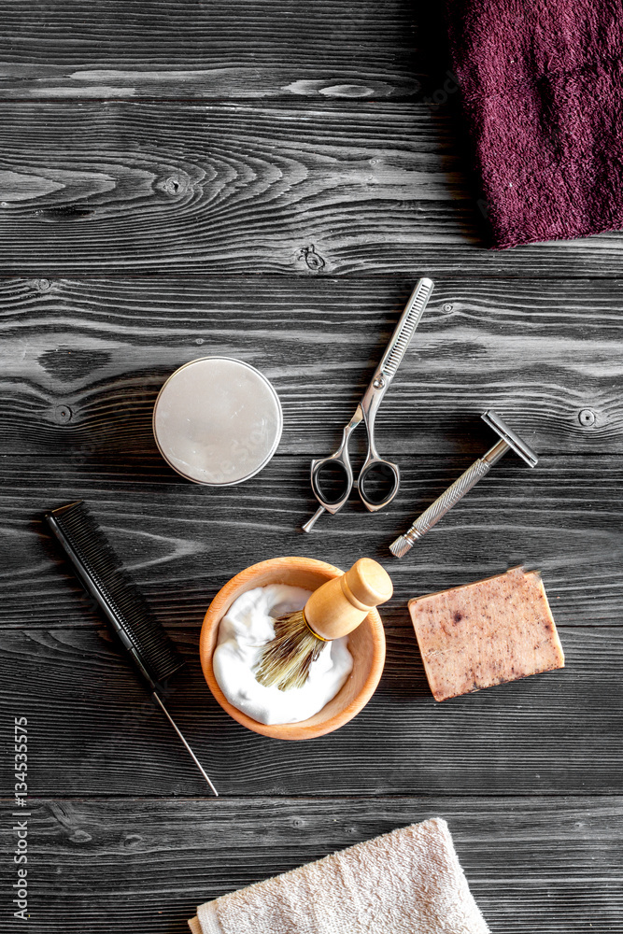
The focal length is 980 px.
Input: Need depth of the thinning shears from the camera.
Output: 63.6 centimetres
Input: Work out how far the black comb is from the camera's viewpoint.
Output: 63.1 centimetres
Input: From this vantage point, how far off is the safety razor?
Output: 63.1 centimetres
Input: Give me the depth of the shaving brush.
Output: 53.6 centimetres
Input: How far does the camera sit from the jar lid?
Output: 59.5 centimetres
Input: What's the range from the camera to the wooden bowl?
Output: 59.8 centimetres
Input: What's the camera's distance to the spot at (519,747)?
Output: 64.6 centimetres
